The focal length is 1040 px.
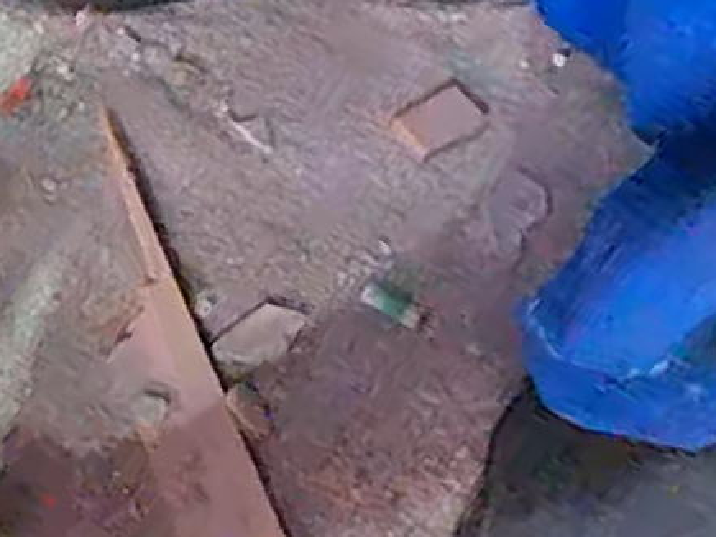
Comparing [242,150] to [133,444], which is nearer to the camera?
[133,444]

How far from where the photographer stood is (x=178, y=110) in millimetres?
468

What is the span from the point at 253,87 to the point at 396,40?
0.076 m

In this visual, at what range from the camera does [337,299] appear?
17.57 inches

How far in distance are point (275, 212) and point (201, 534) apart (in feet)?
0.469

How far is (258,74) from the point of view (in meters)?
0.484

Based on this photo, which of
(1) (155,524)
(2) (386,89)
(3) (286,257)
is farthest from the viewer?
(2) (386,89)

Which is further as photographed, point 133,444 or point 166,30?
point 166,30

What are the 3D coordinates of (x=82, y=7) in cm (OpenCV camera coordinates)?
(-12.7, -12.3, 47.5)

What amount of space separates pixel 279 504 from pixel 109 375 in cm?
8.2

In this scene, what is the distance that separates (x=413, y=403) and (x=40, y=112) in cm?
20.4

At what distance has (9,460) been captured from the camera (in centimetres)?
38.0

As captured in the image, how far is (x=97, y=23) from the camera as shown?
475 millimetres

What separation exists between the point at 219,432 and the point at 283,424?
27mm

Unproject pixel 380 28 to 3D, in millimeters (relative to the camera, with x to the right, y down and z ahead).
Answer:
(9, -114, 511)

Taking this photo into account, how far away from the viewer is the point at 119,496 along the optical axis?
38.3 cm

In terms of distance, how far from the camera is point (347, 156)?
479 millimetres

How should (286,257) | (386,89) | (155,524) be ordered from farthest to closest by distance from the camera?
1. (386,89)
2. (286,257)
3. (155,524)

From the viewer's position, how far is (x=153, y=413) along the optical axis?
1.305ft

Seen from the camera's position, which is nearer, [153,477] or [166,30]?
[153,477]

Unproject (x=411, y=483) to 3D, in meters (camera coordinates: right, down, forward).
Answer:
(0.019, 0.083, 0.421)

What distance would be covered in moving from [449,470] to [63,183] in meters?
0.198

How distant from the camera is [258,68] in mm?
485
